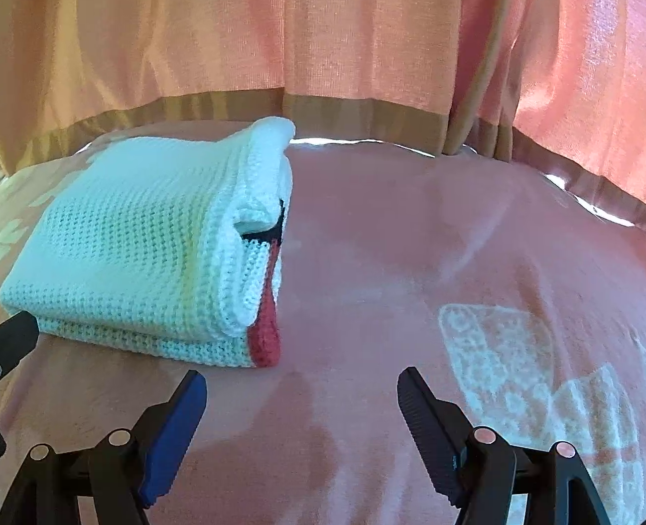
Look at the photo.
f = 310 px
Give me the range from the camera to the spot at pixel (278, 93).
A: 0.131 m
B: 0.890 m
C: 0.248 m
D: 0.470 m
D
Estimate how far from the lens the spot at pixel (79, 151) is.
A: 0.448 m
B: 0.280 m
A
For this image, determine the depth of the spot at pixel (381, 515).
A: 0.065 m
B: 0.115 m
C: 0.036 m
B
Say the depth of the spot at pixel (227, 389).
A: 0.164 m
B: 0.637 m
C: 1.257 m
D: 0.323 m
A
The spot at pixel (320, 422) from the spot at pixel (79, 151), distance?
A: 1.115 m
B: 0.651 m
B
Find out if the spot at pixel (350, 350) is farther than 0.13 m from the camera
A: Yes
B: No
A
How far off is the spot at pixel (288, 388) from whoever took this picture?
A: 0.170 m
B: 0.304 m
A
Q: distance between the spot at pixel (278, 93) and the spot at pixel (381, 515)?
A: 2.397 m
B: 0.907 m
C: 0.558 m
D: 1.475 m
C
